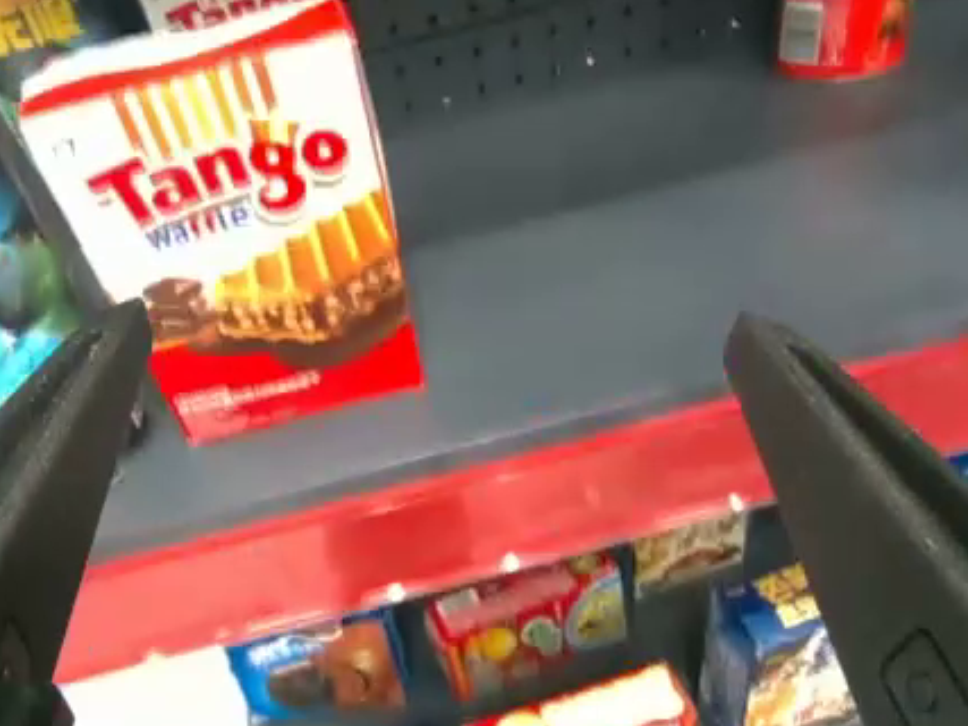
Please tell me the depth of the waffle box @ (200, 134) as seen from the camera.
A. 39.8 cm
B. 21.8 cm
B

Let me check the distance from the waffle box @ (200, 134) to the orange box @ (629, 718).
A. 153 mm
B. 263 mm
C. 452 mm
C

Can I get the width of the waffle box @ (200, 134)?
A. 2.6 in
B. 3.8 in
B

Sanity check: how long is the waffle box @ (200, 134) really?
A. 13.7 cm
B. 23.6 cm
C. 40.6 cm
A

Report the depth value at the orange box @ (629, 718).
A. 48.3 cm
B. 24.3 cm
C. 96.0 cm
A

